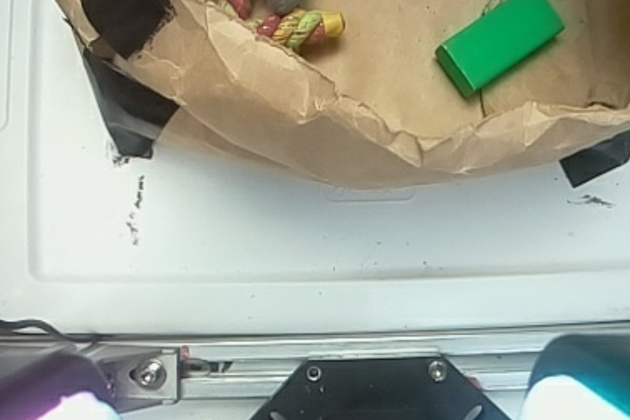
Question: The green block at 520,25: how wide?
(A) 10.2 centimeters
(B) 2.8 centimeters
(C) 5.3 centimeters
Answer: (B) 2.8 centimeters

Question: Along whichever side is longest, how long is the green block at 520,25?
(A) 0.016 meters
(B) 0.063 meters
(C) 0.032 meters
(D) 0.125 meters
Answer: (B) 0.063 meters

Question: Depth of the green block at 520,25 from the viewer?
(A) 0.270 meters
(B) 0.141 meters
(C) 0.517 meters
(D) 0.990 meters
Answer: (A) 0.270 meters

